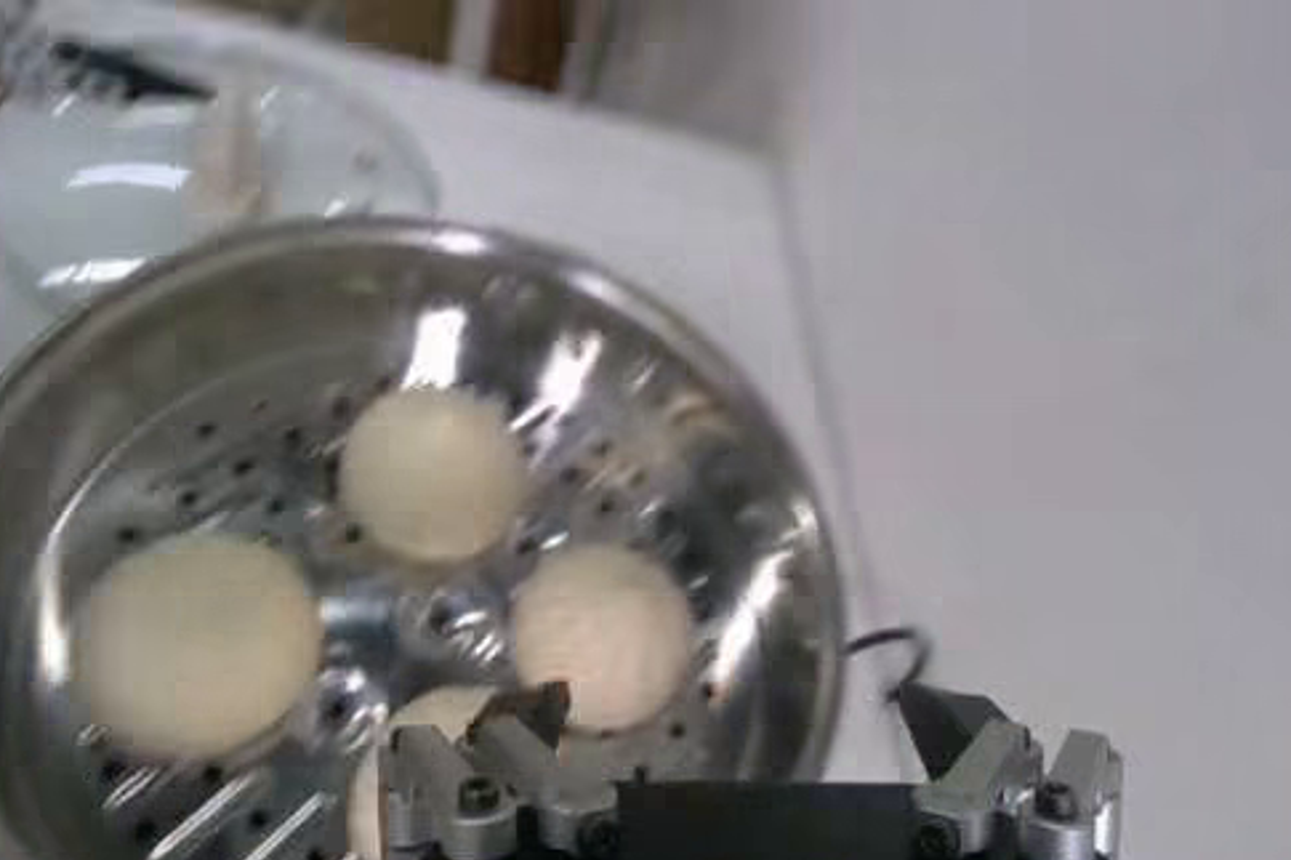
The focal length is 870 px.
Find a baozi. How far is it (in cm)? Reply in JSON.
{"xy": [435, 475], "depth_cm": 34.1}
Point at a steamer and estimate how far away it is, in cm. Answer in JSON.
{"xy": [11, 491], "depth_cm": 28.3}
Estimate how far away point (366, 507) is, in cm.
34.7
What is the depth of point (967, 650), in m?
0.522
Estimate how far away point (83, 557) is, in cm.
31.7
